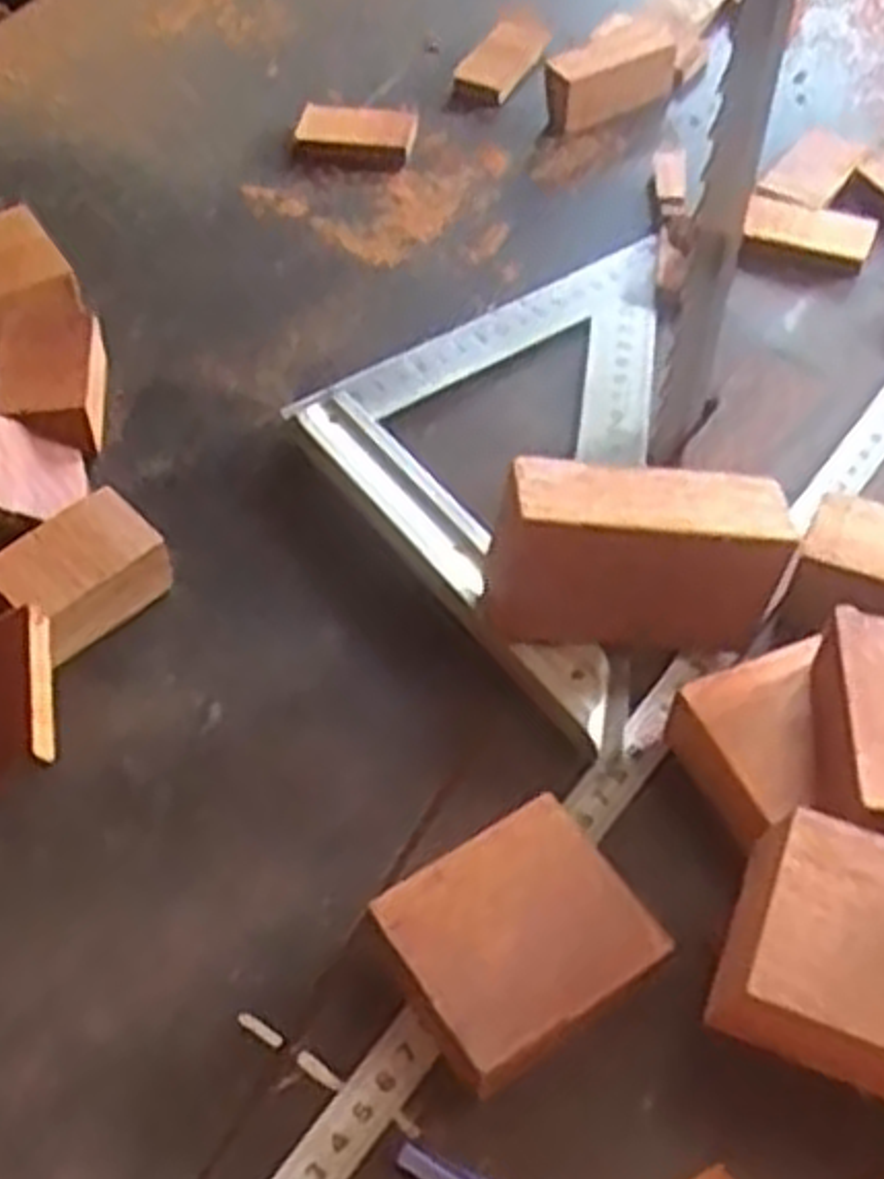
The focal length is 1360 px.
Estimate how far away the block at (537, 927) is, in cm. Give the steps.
Endpoints: (416, 1014), (610, 863)
Real size ≈ 6.8 cm
Size in the image = √((610 − 416)² + (1014 − 863)²) = 246 px
Distance from the camera = focal length × real size / size in the image = 1360 × 6.8 / 246 = 37.6 cm
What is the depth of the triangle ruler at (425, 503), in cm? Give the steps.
Endpoints: (599, 259), (595, 751)
Real size ≈ 18.4 cm
Size in the image = √((599 − 595)² + (751 − 259)²) = 492 px
Distance from the camera = focal length × real size / size in the image = 1360 × 18.4 / 492 = 50.9 cm
